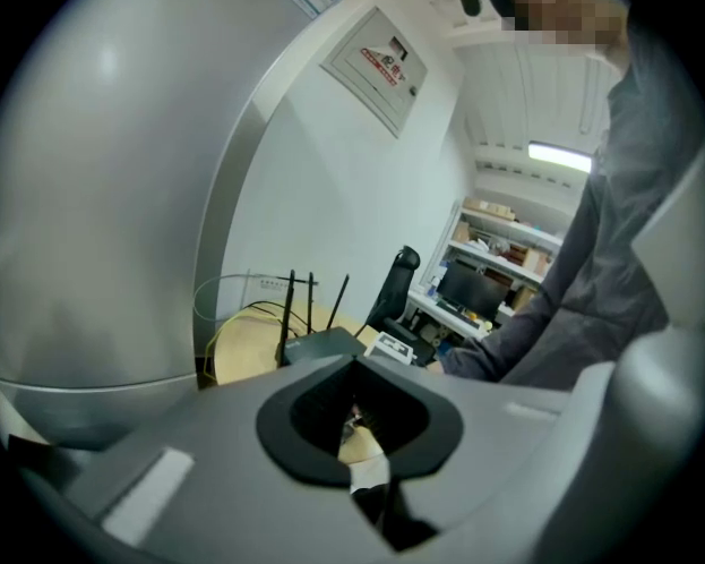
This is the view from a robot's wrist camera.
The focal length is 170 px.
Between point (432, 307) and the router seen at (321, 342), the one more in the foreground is the router seen at (321, 342).
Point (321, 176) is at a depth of 0.55 m.
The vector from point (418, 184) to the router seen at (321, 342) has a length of 0.97 m.
